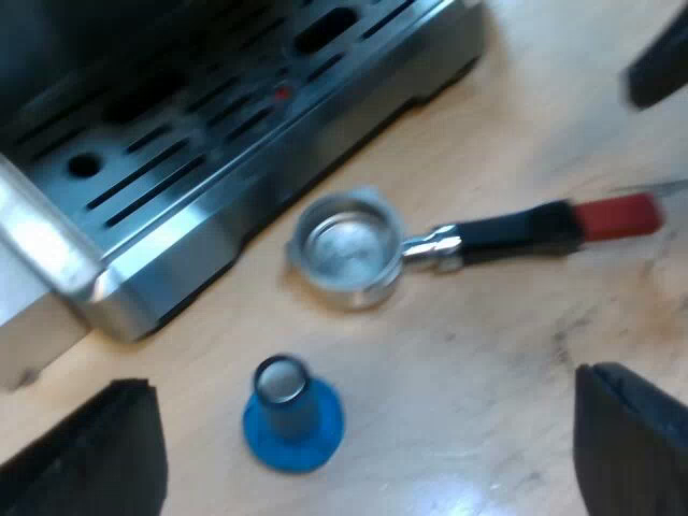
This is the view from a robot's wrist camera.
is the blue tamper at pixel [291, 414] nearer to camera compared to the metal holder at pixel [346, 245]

yes

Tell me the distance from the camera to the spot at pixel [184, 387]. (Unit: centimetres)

34.5 centimetres

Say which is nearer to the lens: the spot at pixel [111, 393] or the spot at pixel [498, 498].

the spot at pixel [111, 393]

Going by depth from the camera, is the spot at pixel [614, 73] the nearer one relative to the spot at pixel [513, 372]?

no

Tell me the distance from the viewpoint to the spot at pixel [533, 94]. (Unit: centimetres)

45.1 centimetres

